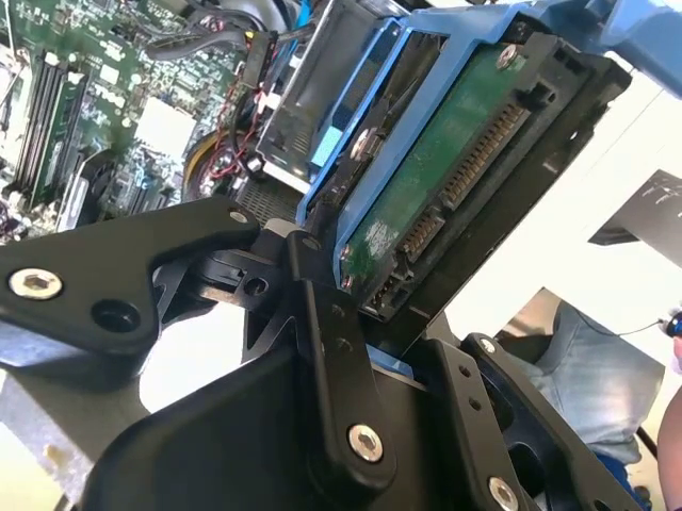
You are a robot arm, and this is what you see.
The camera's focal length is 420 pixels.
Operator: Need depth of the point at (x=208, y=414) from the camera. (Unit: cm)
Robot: 6.4cm
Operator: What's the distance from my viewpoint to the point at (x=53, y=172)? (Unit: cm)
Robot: 40.0cm
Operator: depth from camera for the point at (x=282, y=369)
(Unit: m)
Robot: 0.080m
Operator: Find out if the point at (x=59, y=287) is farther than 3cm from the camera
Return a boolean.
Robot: true
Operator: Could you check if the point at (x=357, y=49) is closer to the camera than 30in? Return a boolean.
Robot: true
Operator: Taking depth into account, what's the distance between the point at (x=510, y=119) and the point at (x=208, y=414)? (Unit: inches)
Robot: 3.2in
